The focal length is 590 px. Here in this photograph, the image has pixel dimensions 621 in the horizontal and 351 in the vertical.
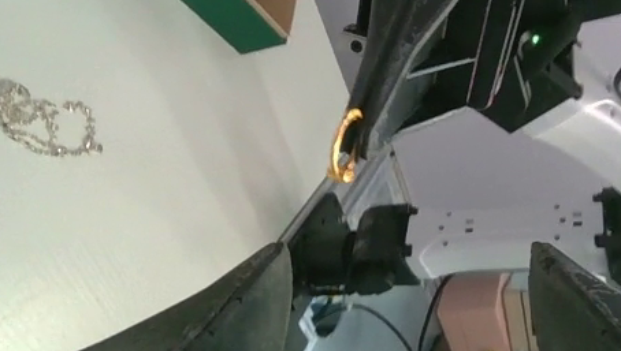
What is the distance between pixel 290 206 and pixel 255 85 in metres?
0.144

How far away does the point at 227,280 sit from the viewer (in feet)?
0.382

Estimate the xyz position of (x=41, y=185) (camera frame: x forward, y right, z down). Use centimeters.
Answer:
(44.7, -18.4, 0.7)

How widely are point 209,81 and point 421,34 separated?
1.374 ft

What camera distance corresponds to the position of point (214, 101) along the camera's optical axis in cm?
60.6

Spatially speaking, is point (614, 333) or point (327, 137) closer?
point (614, 333)

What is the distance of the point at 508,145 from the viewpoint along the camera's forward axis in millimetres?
870

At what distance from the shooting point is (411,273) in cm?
59.7

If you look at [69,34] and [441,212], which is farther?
[441,212]

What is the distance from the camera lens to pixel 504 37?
0.244 metres

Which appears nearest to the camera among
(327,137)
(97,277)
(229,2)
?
(97,277)

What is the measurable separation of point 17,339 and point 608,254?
455mm

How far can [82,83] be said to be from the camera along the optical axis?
0.485 metres

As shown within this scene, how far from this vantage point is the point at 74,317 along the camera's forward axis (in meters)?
0.455

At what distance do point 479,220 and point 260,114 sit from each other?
26.8cm

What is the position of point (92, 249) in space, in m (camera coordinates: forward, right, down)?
(0.474, -0.160, 0.056)

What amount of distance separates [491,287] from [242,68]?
0.611 meters

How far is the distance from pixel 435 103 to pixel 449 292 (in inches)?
33.36

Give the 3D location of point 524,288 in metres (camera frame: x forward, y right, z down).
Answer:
(0.993, 0.379, 0.202)

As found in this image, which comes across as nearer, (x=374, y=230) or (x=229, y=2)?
(x=229, y=2)

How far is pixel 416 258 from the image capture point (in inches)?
23.03

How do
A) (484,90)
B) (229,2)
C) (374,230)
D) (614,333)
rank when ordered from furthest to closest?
1. (374,230)
2. (229,2)
3. (484,90)
4. (614,333)

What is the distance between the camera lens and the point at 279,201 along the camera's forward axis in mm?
680
